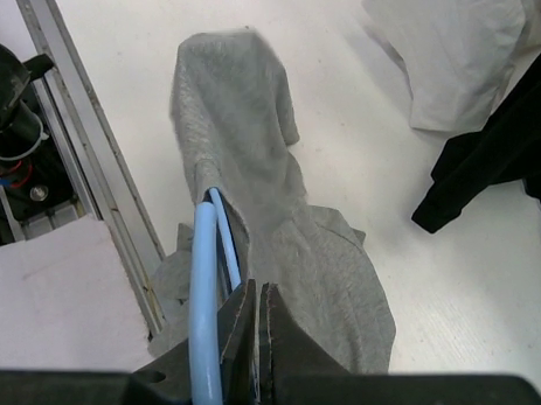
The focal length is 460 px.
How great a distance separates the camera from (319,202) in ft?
1.653

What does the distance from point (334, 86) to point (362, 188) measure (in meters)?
0.139

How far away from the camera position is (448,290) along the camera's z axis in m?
0.459

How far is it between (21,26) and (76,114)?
162mm

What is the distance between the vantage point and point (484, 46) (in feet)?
1.343

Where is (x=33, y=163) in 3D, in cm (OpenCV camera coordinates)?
(-26.5, -4.3, 51.9)

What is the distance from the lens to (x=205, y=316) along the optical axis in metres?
0.084

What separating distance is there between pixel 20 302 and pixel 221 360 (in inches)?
18.28

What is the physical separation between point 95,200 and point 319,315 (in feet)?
0.938

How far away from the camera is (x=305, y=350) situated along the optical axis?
0.282ft

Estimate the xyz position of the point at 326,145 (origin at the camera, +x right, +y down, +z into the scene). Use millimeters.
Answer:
(65, -65, 534)

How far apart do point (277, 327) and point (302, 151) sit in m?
0.443

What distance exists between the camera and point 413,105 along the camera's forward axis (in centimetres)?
53.5

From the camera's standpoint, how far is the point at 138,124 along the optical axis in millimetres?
553

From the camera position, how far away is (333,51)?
0.589 m

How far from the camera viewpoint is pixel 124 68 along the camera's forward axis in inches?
23.15

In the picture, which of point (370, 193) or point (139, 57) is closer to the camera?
point (370, 193)

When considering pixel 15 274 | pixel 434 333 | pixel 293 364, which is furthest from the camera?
pixel 15 274

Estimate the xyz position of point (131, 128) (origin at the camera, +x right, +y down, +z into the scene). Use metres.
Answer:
(-0.164, -0.086, 0.550)

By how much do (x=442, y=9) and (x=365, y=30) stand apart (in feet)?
0.588

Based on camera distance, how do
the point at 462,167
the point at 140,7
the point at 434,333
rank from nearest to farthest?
the point at 462,167
the point at 434,333
the point at 140,7

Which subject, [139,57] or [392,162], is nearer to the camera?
[392,162]

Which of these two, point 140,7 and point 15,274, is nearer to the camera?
point 15,274
